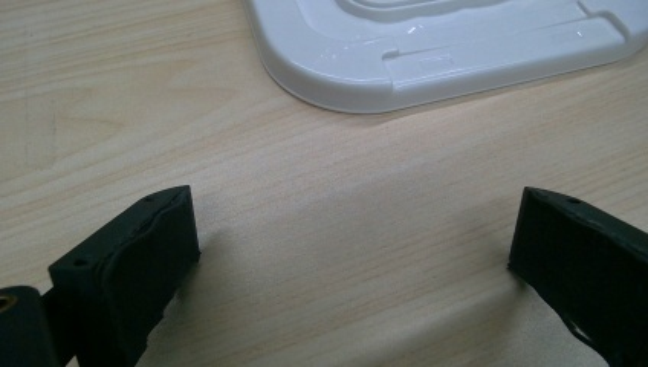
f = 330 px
1. Looking at this photo, what's the depth of the spot at pixel <613, 121>? Reply in plain English.
The spot at pixel <613, 121> is at a depth of 11.9cm.
2. Work out whether the spot at pixel <119, 168> or the spot at pixel <147, 285> is the more distant one. Reply in plain English.
Between the spot at pixel <147, 285> and the spot at pixel <119, 168>, the one that lies farther from the camera is the spot at pixel <119, 168>.
3. Which lies at the greater depth: the spot at pixel <605, 335> or the spot at pixel <307, 274>? Reply in plain English.
Out of the spot at pixel <605, 335> and the spot at pixel <307, 274>, the one further from the camera is the spot at pixel <307, 274>.
4. Tell me if the spot at pixel <576, 311> is nearer to the camera than 3cm. Yes or no?
No.
5. From the viewpoint of this shot, is the spot at pixel <230, 156> under 7cm away? Yes or no?
No.
